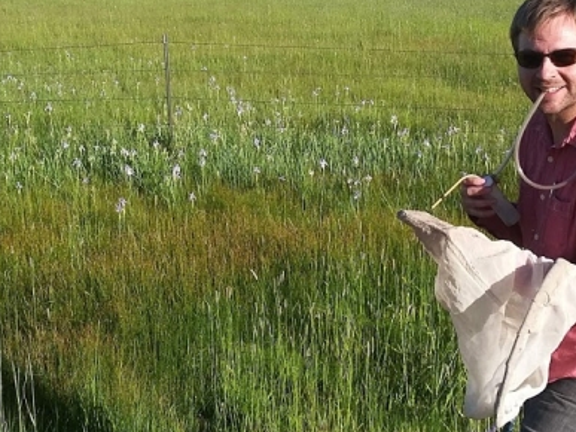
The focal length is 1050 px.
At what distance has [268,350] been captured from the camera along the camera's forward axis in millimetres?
4313

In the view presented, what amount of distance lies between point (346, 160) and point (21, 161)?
7.94 feet

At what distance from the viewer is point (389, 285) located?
16.4 ft

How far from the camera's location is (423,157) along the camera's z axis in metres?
7.74

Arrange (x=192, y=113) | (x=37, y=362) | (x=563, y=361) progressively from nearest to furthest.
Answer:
(x=563, y=361) < (x=37, y=362) < (x=192, y=113)

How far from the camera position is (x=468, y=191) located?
8.35 ft

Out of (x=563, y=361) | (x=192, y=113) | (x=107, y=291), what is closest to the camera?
(x=563, y=361)

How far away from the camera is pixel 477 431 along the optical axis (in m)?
3.78

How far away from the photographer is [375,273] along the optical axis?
506 cm

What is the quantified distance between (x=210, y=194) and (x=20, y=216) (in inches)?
49.5

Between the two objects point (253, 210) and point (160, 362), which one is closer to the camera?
point (160, 362)

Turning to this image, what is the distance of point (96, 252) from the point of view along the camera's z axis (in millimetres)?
5754

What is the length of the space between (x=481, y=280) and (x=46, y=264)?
12.1 ft

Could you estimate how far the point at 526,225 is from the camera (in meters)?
2.61

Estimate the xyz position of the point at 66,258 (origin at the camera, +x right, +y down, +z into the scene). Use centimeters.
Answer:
(-118, 22, 565)

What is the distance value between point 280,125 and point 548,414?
6.98 meters

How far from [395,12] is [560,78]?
23.0 metres

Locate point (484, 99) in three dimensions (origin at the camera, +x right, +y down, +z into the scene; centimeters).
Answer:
(234, -139, 1233)

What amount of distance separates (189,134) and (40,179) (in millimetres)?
1499

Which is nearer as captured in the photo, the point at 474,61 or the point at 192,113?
the point at 192,113

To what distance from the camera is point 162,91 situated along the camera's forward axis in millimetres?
12412

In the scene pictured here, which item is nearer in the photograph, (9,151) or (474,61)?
(9,151)

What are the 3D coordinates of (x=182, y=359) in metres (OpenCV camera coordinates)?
(-0.43, 0.59, 4.36)
